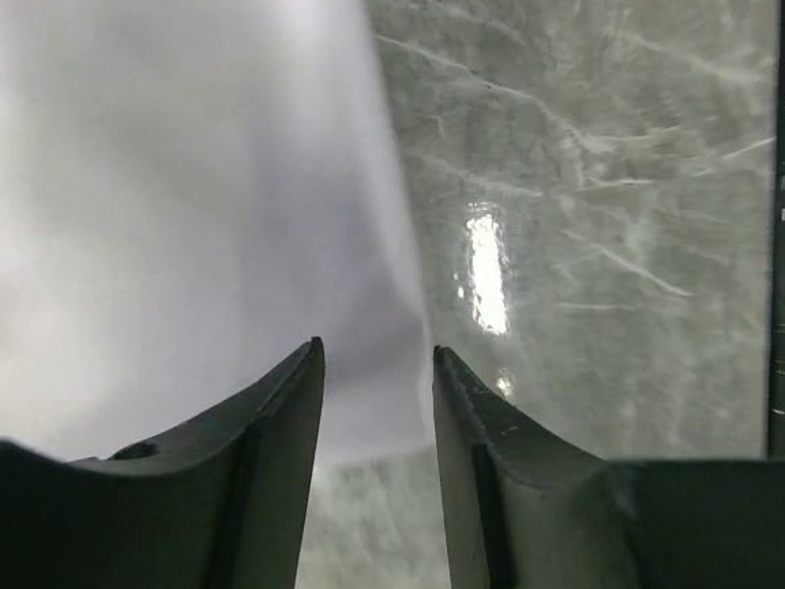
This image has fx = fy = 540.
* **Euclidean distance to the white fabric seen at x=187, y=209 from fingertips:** 7.5 cm
